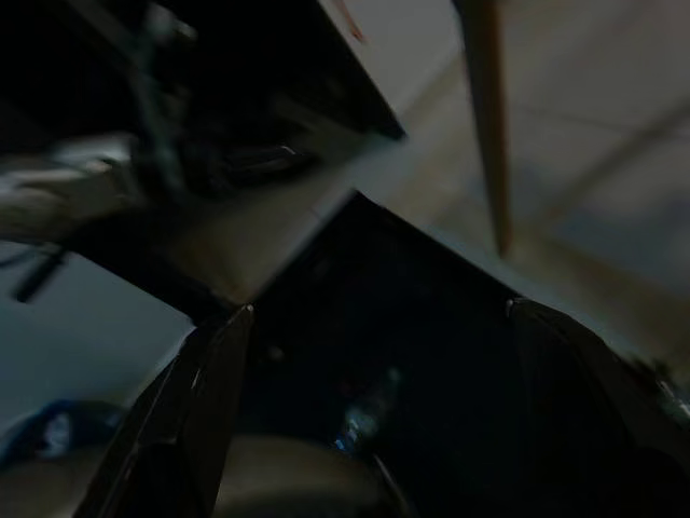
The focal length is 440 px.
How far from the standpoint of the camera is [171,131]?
33.7 cm

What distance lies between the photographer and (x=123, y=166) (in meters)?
0.347

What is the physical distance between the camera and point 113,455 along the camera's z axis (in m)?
0.063

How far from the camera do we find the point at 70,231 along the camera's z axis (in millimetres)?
367

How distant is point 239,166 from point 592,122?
2.747 ft

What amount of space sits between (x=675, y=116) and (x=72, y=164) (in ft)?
3.314

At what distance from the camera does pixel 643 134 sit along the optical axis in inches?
33.63

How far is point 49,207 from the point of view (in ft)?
1.102

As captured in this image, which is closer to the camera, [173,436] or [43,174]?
[173,436]

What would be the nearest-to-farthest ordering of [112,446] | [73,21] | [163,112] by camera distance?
[112,446]
[163,112]
[73,21]

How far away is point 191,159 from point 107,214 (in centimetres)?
9.3

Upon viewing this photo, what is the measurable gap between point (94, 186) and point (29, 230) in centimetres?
5.8

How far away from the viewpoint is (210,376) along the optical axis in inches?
3.16

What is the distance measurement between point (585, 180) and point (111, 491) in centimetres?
97.8

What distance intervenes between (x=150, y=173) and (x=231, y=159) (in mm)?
68

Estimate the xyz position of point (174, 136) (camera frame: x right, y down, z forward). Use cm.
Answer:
(-13.3, -9.1, 34.1)

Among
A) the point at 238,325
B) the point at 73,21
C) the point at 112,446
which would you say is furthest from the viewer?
the point at 73,21

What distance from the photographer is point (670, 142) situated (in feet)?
2.715

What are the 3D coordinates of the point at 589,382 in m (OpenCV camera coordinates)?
(0.043, 0.022, 0.076)

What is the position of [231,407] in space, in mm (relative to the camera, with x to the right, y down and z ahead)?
(-23, 31, 89)

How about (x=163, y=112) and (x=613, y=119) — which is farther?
(x=613, y=119)

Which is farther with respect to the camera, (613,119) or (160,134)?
(613,119)

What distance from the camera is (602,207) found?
0.831 metres
